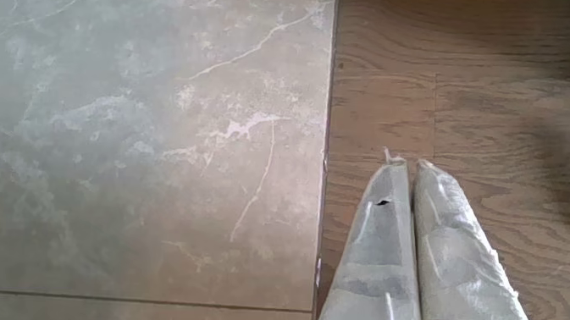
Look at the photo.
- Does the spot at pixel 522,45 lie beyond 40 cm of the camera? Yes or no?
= yes
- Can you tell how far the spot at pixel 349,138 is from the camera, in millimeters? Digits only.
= 673
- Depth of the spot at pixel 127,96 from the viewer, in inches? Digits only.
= 28.4
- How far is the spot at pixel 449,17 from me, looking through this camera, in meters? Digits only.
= 0.698
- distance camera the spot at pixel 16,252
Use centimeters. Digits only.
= 68.7
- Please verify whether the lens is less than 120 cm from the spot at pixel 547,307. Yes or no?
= yes
